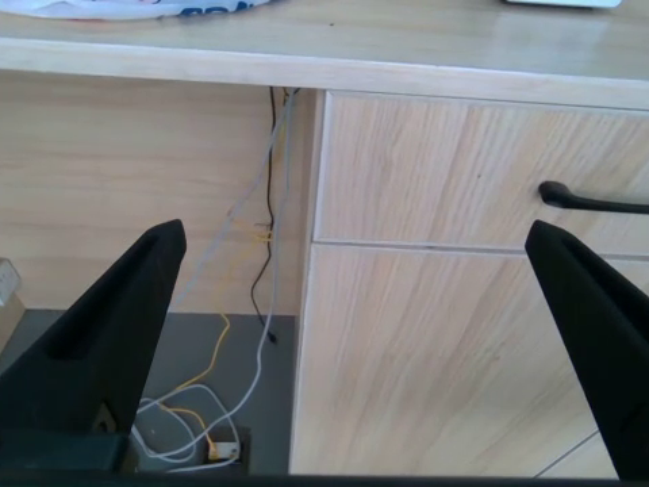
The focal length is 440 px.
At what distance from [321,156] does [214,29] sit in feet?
0.324

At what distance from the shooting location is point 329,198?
1.021 ft

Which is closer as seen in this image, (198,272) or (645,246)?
(645,246)

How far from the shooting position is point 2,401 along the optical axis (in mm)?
71

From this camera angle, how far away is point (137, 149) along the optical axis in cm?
87.3

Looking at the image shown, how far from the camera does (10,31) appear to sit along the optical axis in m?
0.241

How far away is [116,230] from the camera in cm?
102.7

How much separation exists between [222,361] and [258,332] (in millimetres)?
122

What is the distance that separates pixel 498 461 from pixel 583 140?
0.624 meters

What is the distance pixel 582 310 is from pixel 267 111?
30.40 inches

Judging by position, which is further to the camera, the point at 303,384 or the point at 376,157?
the point at 303,384

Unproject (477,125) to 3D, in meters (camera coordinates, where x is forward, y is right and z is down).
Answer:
(0.272, 0.094, -0.071)

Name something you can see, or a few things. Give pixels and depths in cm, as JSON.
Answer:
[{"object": "drawers", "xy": [463, 161], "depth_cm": 29.2}]

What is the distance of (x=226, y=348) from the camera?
1184mm

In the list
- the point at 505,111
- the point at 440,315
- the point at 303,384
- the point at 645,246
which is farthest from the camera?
the point at 303,384

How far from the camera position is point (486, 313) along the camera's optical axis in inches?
16.44

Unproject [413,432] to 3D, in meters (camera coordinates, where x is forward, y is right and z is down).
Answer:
(0.628, 0.127, 0.268)

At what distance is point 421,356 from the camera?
47.4 cm
